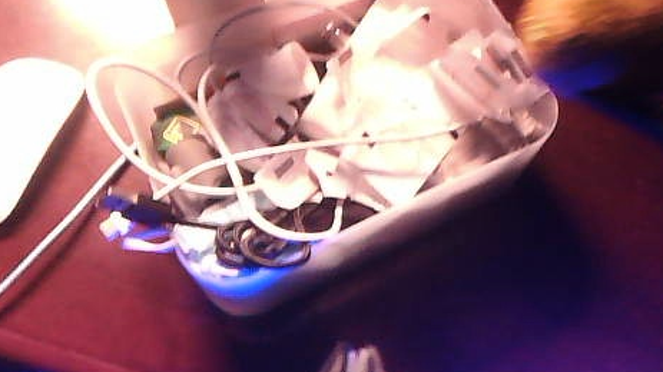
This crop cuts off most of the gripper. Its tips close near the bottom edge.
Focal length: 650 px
Input: How far does the hand need to go straight ahead to be even with the kiwi in cm? Digits only.
Output: 15.4
Input: How far am I from the white mouse, measured at the fingertips in cm? Digits only.
Output: 38.5
Input: Left or right of the claw is the kiwi?
Output: right
